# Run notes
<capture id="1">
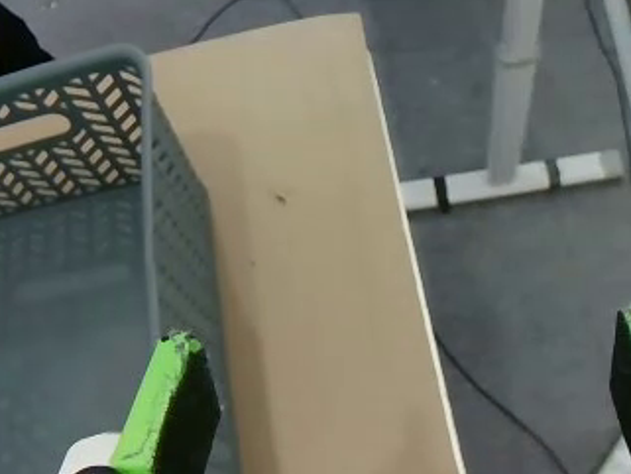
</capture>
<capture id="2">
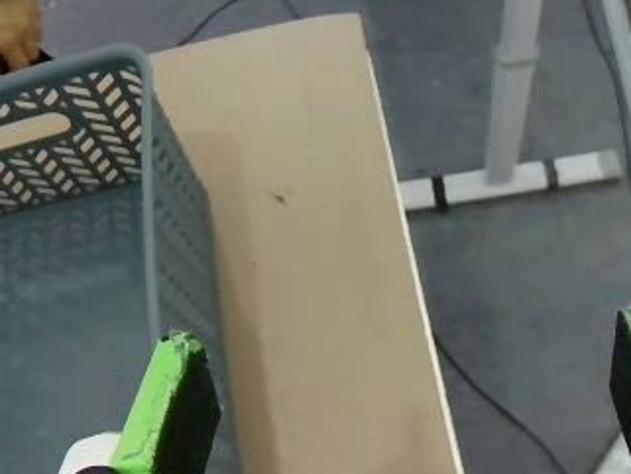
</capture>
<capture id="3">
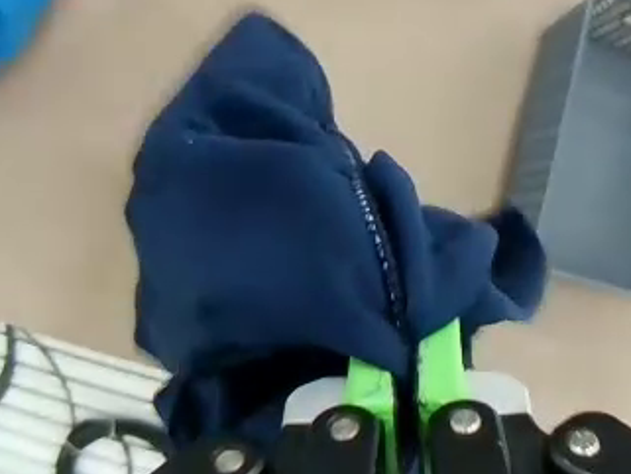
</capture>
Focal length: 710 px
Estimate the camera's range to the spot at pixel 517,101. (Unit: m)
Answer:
0.77
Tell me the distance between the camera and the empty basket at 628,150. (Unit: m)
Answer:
0.79
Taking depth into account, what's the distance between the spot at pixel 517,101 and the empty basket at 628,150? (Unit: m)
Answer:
0.15
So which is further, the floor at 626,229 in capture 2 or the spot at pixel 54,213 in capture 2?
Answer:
floor at 626,229 in capture 2
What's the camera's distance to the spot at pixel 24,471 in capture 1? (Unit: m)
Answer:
0.41
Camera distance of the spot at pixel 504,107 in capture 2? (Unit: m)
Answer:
1.11
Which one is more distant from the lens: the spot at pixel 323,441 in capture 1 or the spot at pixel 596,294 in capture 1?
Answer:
spot at pixel 596,294 in capture 1
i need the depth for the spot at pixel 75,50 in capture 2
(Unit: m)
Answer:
1.70
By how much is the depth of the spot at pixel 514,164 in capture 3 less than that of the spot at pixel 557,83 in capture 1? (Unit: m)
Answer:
0.70
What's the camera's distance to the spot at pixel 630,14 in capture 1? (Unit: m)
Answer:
1.49
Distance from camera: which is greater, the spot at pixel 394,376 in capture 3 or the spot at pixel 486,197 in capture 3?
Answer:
spot at pixel 486,197 in capture 3
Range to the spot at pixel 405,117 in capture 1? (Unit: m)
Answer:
1.51
